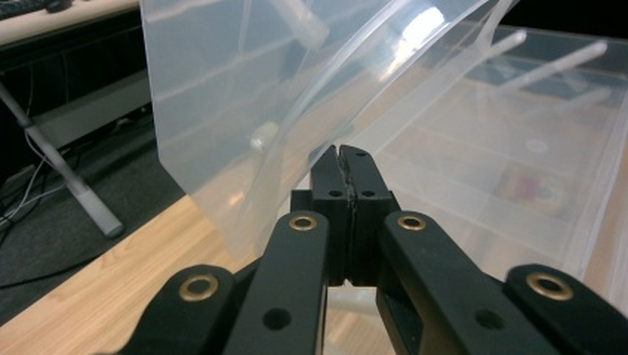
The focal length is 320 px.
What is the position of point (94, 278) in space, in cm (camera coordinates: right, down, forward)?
(-23.4, 10.8, 33.9)

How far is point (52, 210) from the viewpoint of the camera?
1.405 meters

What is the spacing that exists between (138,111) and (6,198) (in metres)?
0.760

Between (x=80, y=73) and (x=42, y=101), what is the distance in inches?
9.29

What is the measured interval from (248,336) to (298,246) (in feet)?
0.079

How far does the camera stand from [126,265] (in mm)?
348

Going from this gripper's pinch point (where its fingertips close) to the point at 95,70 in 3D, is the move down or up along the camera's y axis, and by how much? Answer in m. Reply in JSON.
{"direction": "up", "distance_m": 0.560}

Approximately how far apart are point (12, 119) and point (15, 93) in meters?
0.106

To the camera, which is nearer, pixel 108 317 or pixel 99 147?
pixel 108 317

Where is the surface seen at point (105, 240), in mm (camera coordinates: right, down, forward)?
(-821, 246, 1258)

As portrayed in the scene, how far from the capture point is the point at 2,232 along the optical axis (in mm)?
1332

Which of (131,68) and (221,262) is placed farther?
(131,68)

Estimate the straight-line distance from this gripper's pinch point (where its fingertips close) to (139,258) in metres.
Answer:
0.328

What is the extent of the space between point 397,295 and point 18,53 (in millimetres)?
1032

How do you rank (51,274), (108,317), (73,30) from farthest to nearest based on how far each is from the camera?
(51,274) → (73,30) → (108,317)

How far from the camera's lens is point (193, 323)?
0.172 ft

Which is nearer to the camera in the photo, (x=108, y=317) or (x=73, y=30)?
(x=108, y=317)

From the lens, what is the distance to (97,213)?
1.320m

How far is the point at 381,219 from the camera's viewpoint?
8.7 cm

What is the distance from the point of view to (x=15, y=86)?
1316 millimetres

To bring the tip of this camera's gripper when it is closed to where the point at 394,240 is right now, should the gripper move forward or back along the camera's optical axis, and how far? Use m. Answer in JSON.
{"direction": "back", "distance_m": 0.040}

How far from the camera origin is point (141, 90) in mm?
1522

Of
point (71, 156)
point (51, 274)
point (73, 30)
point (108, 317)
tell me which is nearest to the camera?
point (108, 317)

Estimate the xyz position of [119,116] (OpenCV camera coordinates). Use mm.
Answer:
(-911, -289, 1492)

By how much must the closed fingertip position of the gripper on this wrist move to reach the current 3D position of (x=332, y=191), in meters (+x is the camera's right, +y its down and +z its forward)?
(-0.005, 0.002, -0.021)

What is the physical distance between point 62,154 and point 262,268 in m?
2.121

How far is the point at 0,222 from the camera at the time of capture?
138.0 centimetres
